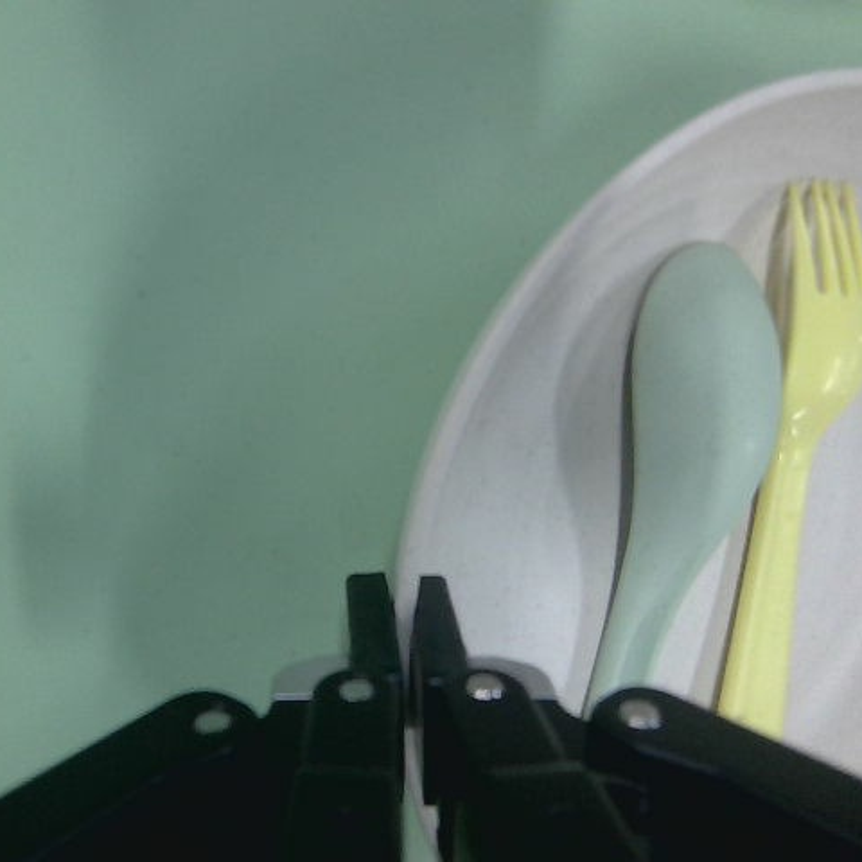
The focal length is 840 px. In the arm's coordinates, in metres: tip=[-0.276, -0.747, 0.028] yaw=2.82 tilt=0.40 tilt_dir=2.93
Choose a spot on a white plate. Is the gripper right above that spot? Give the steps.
White plate: at (512, 516)
Where the gripper would land: (340, 583)
Error right in the picture: about 0.026 m
Error up in the picture: about 0.019 m
Picture right, in the arm's axes = (cos(yaw), sin(yaw)) = (cos(2.82), sin(2.82)) = (-0.949, 0.316)
Picture up, in the arm's axes = (-sin(yaw), cos(yaw)) = (-0.316, -0.949)
Move = error right * picture right + error up * picture up = 0.026 * (-0.949, 0.316) + 0.019 * (-0.316, -0.949) = (-0.031, -0.010) m
Goal = tip + move = (-0.276, -0.747) + (-0.031, -0.010) = (-0.307, -0.757) m
Length of the move = sqrt((-0.031)^2 + (-0.010)^2) = 0.033 m
Lined up (within 0.02 m)? 0.033 >= 0.02, so no
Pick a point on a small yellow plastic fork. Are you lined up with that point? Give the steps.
Small yellow plastic fork: at (823, 297)
Where the gripper would land: (340, 583)
Error right in the picture: about 0.102 m
Error up in the picture: about 0.061 m
Picture right, in the arm's axes = (cos(yaw), sin(yaw)) = (cos(2.82), sin(2.82)) = (-0.949, 0.316)
Picture up, in the arm's axes = (-sin(yaw), cos(yaw)) = (-0.316, -0.949)
Move = error right * picture right + error up * picture up = 0.102 * (-0.949, 0.316) + 0.061 * (-0.316, -0.949) = (-0.116, -0.026) m
Goal = tip + move = (-0.276, -0.747) + (-0.116, -0.026) = (-0.392, -0.773) m
Length of the move = sqrt((-0.116)^2 + (-0.026)^2) = 0.119 m
Lined up (within 0.02 m)? 0.119 >= 0.02, so no
